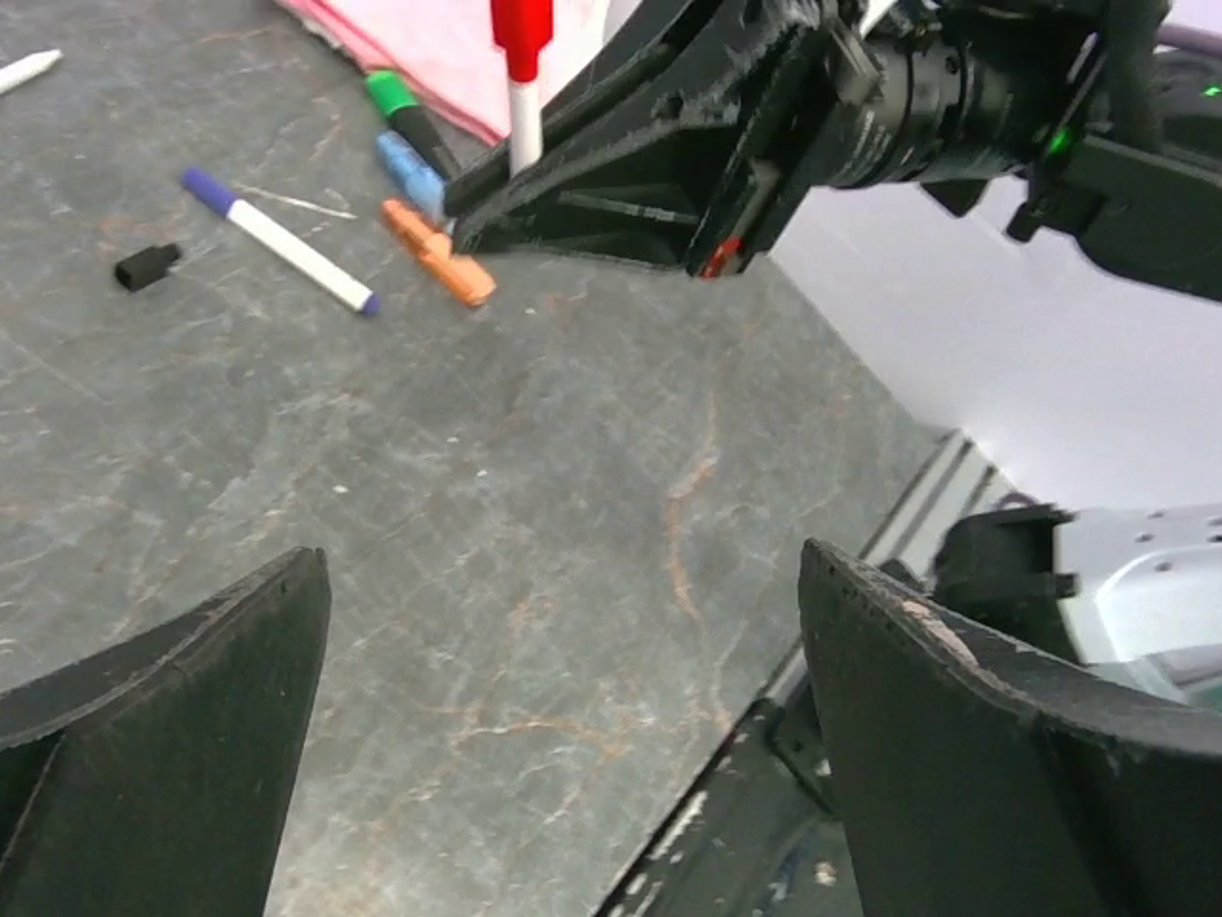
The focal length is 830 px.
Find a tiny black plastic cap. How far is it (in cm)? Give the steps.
Position in the image: (142, 268)
Endpoints: (117, 281), (178, 251)
Span in pixels = √((178 − 117)² + (281 − 251)²) = 68 px
True span ≈ 3.4 cm
Distance from the camera = focal length × true span ÷ span in pixels = 830 × 3.4 ÷ 68 = 41.5 cm
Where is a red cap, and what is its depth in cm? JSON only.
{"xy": [524, 42], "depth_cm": 21.2}
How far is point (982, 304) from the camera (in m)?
0.67
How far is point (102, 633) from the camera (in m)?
0.32
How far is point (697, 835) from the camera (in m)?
0.40
